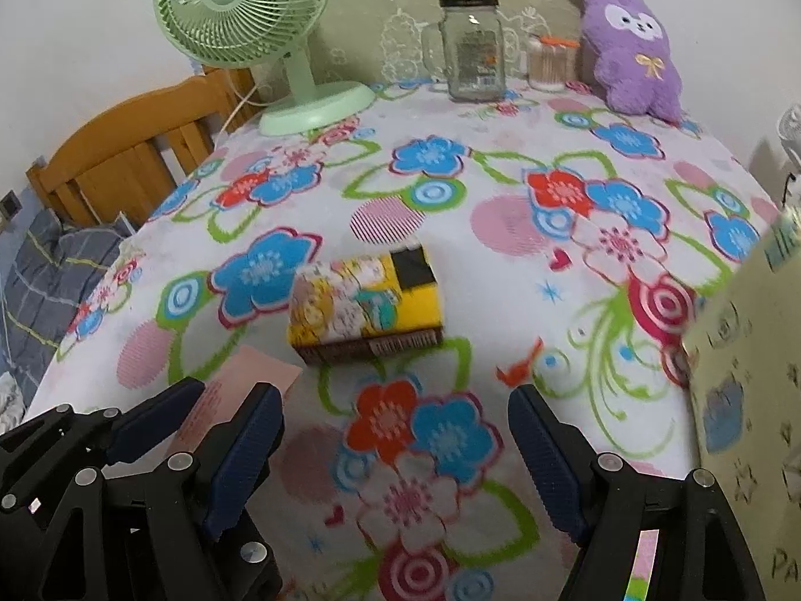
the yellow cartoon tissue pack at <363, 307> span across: 73 millimeters
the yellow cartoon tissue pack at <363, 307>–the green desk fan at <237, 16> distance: 347 millimeters
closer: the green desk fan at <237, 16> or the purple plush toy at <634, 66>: the green desk fan
